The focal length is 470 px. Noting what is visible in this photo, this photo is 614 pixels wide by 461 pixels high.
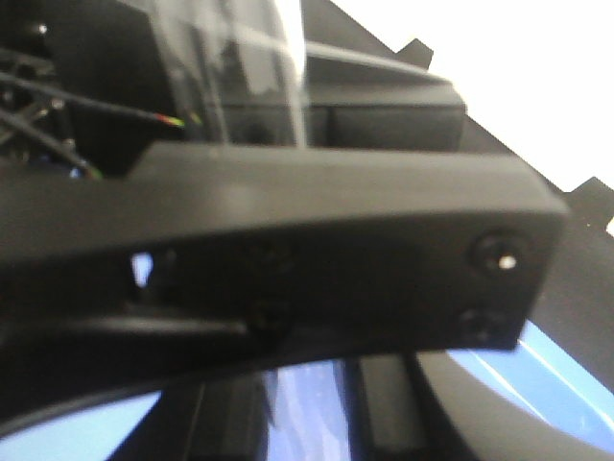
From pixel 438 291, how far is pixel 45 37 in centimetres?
11.7

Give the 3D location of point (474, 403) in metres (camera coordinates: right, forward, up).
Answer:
(0.025, 0.070, -0.027)

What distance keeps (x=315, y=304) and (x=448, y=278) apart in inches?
0.72

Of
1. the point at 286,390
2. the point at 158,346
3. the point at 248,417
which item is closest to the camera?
the point at 158,346

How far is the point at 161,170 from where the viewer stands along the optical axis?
0.062m

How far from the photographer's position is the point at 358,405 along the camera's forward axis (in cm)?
8.3

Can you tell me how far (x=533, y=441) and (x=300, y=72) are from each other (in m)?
0.067

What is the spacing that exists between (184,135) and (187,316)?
0.055 meters

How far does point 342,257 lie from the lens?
62 millimetres

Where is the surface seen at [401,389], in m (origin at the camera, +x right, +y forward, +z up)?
(0.017, 0.082, -0.029)

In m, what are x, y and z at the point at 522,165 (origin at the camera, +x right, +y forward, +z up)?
(0.029, 0.064, 0.007)

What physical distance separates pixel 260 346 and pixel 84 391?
0.076ft

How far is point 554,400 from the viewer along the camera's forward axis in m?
0.255

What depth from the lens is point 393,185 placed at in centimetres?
6.1

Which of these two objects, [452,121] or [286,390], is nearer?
[452,121]

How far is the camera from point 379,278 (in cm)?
6.4

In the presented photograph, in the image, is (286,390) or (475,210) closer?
(475,210)

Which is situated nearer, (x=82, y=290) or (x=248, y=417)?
(x=82, y=290)

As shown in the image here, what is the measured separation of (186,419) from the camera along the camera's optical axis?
76mm

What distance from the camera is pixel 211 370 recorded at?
62 mm

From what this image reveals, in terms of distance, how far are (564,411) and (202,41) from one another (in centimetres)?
27.0

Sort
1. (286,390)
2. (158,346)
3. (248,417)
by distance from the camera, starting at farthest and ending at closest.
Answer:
(286,390) → (248,417) → (158,346)

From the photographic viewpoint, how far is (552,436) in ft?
0.205
